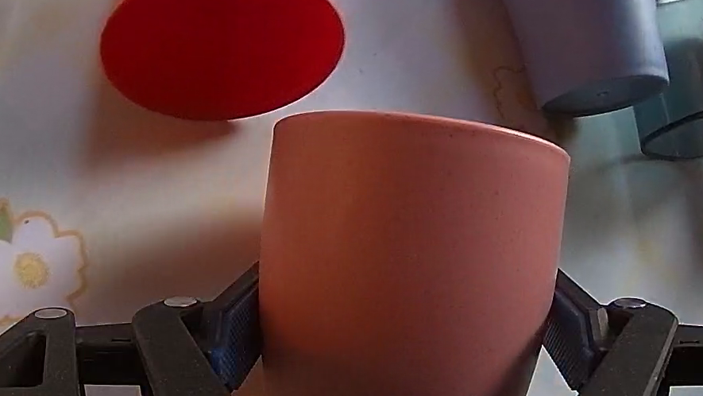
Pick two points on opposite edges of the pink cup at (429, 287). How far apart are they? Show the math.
True size ≈ 5.7 cm
Endpoints: (258, 272), (552, 299)
Size in the image = √((552 − 258)² + (299 − 272)²) = 295 px
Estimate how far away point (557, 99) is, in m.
0.21
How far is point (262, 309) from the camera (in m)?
0.11
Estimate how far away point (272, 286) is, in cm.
10.8
